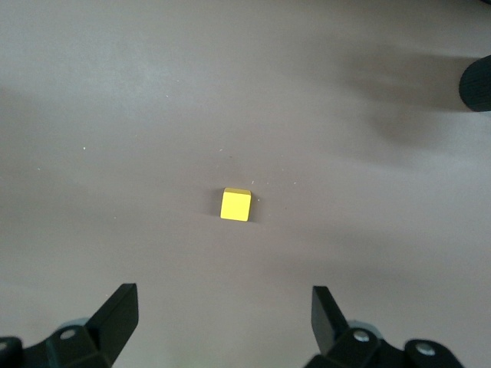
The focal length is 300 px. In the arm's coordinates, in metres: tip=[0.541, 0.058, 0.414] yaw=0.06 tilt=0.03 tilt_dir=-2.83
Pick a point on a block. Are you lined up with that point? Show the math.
Block: at (235, 202)
Going straight down, the gripper lands at: (245, 191)
Gap right in the picture ≈ -0.016 m
Gap up in the picture ≈ -0.017 m
Picture right, in the arm's axes = (cos(yaw), sin(yaw)) = (cos(0.06), sin(0.06)) = (0.998, 0.060)
Picture up, in the arm's axes = (-sin(yaw), cos(yaw)) = (-0.060, 0.998)
Move = gap right × picture right + gap up × picture up = -0.016 × (0.998, 0.060) + (-0.017) × (-0.060, 0.998) = (-0.015, -0.018) m
Goal = tip + move = (0.541, 0.058) + (-0.015, -0.018) = (0.526, 0.040) m
Distance to move = √((-0.015)² + (-0.018)²) = 0.023 m
Lined up (within 0.02 m)? 0.023 ≥ 0.02, so no
